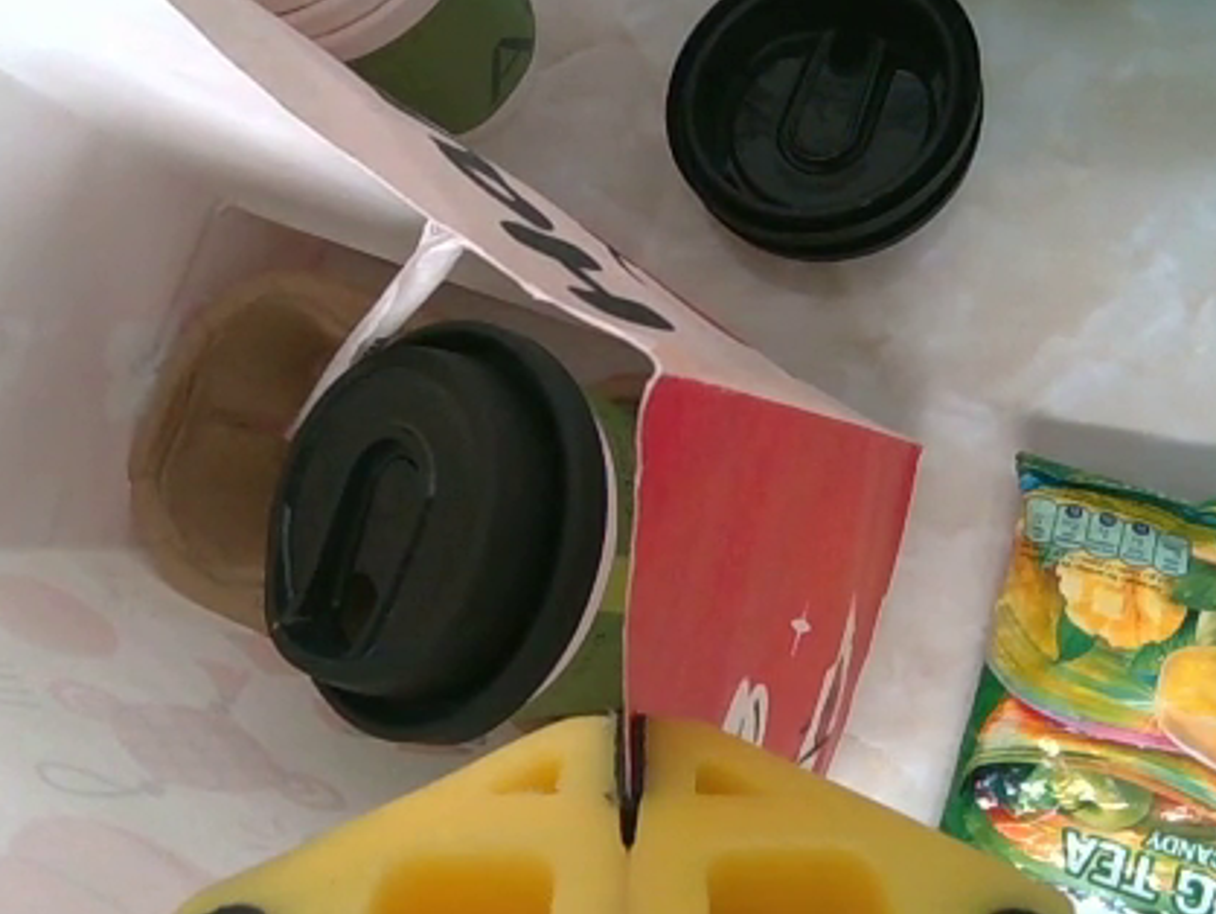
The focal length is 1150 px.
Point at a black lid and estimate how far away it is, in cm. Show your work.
Pixel: (821, 112)
Edges: (667, 104), (981, 104)
Size in pixels = 981 - 667 = 314 px
True size ≈ 8.9 cm
Distance = focal length * true size / size in pixels = 1150 * 8.9 / 314 = 32.6 cm
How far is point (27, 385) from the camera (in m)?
0.287
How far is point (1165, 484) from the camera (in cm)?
32.3
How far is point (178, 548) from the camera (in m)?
0.332
